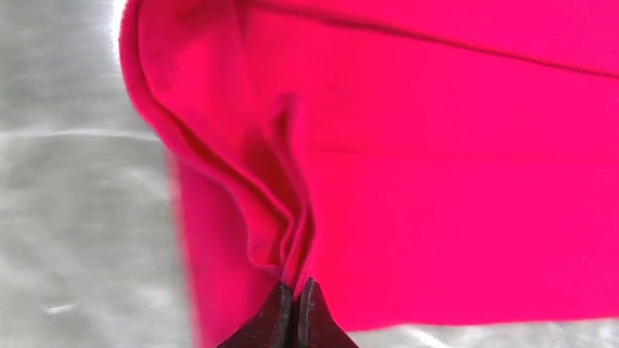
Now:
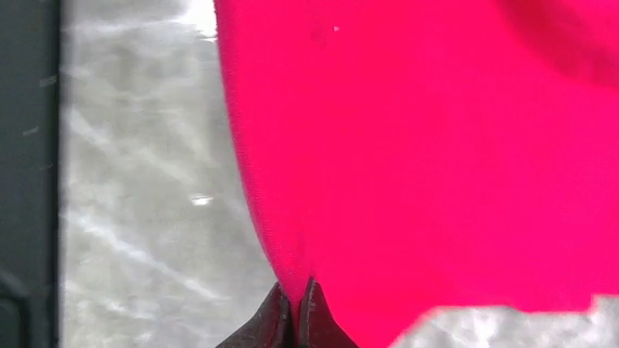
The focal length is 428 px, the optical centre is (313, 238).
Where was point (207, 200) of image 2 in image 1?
[64, 307]
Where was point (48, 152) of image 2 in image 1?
out of view
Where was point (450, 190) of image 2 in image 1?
hidden
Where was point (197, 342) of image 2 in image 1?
out of view
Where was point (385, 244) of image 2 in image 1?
hidden
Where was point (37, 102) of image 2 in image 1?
out of view
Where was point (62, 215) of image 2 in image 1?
out of view
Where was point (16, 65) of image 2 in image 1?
out of view
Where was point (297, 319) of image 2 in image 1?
on the gripper
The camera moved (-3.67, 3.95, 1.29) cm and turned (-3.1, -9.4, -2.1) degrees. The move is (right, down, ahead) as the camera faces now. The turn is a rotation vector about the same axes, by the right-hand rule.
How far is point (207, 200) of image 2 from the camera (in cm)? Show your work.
In image 1: (64, 307)
Lens distortion: small
With the camera's turn undone = (64, 307) rotated by (3.1, 9.4, 2.1) degrees = (150, 272)
Disparity in y = 272 − 200 = 72 px
Pixels from centre = 272 − 238 = 34 px
Depth = (focal length × move down − pixels from centre × move ahead) / disparity = (428 × 3.95 − 34 × 1.29) / 72 = (1690.6 − 43.86) / 72 = 1646.74 / 72 = 22.9 cm
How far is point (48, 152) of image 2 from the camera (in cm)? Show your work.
In image 1: out of view, so can't triangulate
Estimated depth ≈ 21.8 cm
